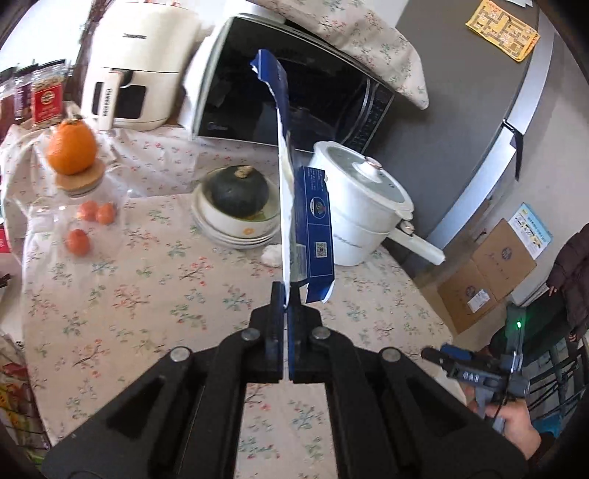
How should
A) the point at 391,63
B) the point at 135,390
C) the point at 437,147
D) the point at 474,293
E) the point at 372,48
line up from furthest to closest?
the point at 474,293, the point at 437,147, the point at 391,63, the point at 372,48, the point at 135,390

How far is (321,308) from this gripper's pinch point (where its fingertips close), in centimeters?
25.9

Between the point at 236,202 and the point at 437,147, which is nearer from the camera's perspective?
the point at 236,202

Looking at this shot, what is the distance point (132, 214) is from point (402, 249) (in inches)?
29.05

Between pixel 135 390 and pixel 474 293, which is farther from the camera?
pixel 474 293

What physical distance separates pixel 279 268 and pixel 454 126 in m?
0.626

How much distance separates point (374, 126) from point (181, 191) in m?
0.513

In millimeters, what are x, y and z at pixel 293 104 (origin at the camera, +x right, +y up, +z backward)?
(18, 262, -415)

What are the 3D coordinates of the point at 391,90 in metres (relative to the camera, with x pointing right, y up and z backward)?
(0.273, 0.361, -0.449)

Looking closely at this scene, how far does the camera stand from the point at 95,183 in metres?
0.211

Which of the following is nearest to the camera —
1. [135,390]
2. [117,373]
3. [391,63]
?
[135,390]

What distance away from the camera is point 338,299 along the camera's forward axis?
0.392m

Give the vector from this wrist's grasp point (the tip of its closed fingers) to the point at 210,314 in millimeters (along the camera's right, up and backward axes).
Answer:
(-103, -78, -155)

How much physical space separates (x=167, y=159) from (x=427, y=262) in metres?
0.743

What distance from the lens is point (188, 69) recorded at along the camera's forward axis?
364mm

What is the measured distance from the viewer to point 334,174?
35.4cm

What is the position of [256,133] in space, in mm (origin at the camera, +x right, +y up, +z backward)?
(-59, 202, -429)

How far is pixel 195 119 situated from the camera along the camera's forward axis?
0.354 m

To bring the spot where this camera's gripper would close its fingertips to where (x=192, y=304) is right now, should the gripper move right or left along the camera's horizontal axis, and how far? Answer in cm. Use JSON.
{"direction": "left", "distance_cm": 12.7}

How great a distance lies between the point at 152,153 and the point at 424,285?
52.86 inches

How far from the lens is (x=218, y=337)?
26.6 centimetres

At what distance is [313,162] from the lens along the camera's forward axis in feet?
1.310

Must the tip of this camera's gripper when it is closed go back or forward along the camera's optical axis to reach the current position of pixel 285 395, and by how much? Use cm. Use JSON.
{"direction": "forward", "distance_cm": 10.7}

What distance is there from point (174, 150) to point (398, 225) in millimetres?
516

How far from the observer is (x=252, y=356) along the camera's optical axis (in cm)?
7.1

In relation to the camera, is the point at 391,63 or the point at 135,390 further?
the point at 391,63

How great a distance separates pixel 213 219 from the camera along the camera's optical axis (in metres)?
0.344
